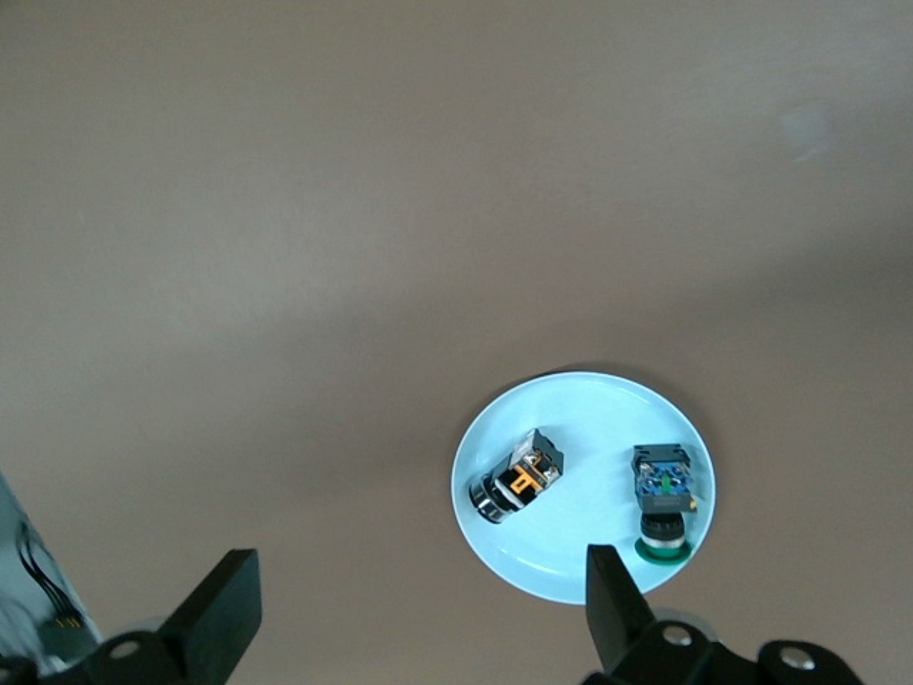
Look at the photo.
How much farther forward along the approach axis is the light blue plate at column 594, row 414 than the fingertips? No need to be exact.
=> 23 centimetres
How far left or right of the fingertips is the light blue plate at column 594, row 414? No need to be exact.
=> Right 10 centimetres
